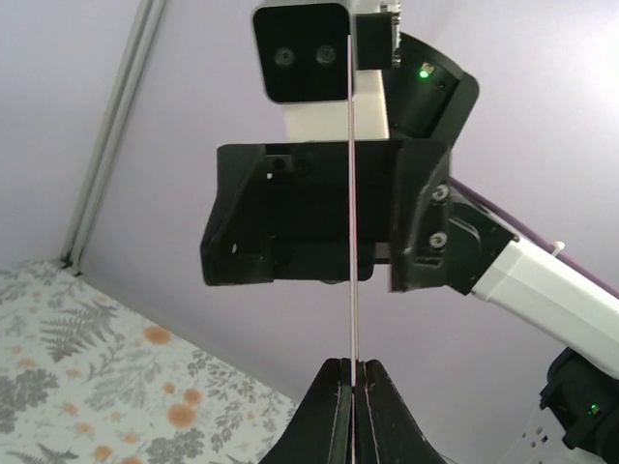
**Which is farther away in this picture, the spot at (257, 234) or the spot at (459, 390)?
A) the spot at (459, 390)
B) the spot at (257, 234)**
A

**distance from camera to the spot at (198, 307)?
A) 83.7 centimetres
B) 40.8 centimetres**
A

**What is the distance between the camera and the spot at (184, 183)?
A) 78.0 centimetres
B) 44.2 centimetres**
A

**From this vantage point, how far off is the spot at (540, 272)?
A) 17.4 centimetres
B) 10.6 centimetres
C) 28.5 centimetres**
C

